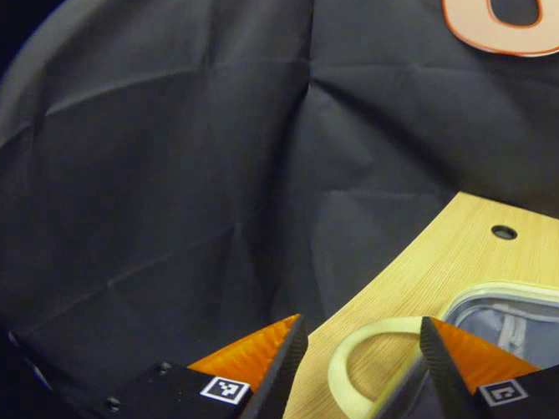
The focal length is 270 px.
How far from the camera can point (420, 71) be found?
42.0 centimetres

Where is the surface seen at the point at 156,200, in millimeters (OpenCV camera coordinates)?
(-259, -19, 515)

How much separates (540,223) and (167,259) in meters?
0.836

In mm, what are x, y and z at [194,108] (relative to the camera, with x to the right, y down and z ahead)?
(-190, -225, 499)

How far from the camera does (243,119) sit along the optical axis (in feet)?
1.918

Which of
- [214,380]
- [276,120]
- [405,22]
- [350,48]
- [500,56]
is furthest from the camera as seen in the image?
[276,120]

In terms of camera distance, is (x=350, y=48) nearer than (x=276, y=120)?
Yes

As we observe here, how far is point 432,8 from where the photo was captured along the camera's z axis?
32.2cm

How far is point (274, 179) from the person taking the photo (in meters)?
0.709

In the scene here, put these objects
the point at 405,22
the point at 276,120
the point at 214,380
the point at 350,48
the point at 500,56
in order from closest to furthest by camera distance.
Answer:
1. the point at 214,380
2. the point at 500,56
3. the point at 405,22
4. the point at 350,48
5. the point at 276,120

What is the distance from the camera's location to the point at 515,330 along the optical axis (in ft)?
0.552

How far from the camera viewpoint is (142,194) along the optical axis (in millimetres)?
488

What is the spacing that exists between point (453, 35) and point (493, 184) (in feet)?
1.251

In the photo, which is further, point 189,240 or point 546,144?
point 189,240

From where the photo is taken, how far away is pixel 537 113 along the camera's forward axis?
0.280 metres

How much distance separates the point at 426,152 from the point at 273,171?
0.386 m

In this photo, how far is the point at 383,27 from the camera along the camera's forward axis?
0.423m

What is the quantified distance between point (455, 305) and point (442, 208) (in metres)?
0.434

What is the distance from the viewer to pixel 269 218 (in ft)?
2.434

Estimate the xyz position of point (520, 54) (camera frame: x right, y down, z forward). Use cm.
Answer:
(37.9, -32.2, 24.2)

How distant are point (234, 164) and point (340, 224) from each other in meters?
0.344

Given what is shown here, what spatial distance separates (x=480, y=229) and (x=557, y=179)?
0.216 m

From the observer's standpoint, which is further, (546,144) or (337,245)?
(337,245)
